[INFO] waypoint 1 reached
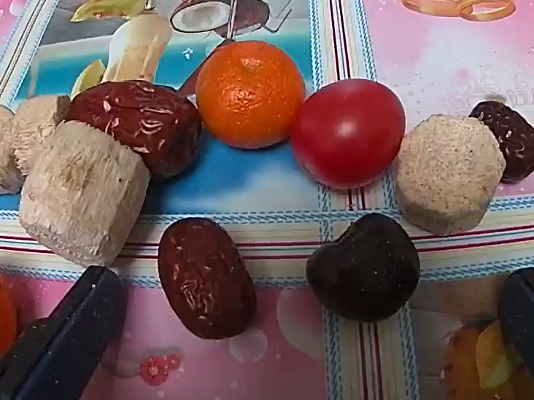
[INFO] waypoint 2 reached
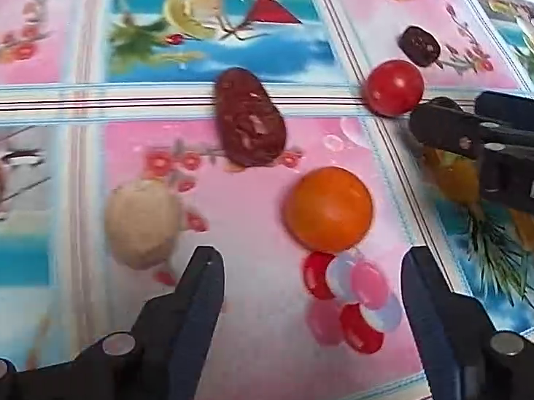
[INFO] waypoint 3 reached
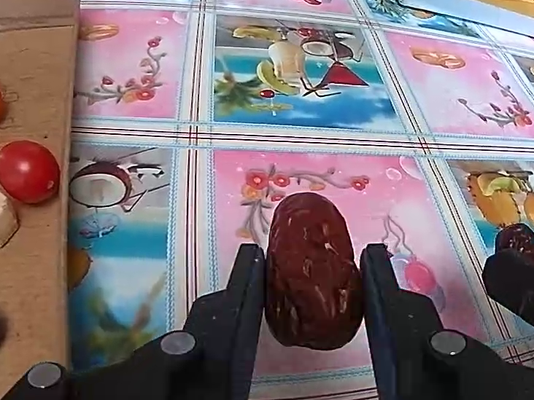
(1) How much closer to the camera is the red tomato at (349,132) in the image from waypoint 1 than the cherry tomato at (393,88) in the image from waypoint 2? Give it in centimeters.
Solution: 10 centimetres
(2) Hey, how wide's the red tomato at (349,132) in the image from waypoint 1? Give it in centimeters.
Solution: 3 centimetres
